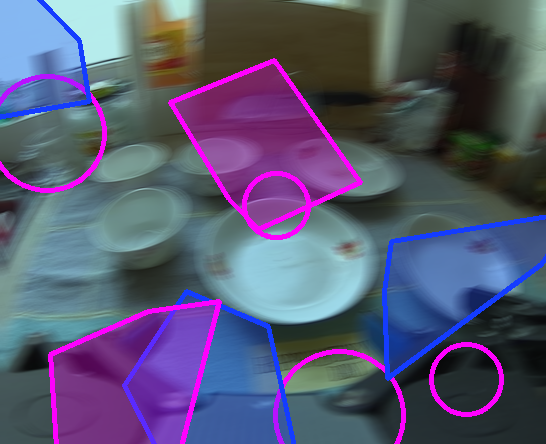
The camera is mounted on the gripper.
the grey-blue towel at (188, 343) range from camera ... 25.6 cm
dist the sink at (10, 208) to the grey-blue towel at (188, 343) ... 46.4 cm
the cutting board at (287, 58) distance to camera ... 49.4 cm
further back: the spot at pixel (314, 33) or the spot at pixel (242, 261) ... the spot at pixel (314, 33)
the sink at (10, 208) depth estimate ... 40.1 cm
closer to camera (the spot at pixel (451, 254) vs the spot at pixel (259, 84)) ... the spot at pixel (451, 254)
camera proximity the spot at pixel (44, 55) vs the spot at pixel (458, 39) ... the spot at pixel (44, 55)
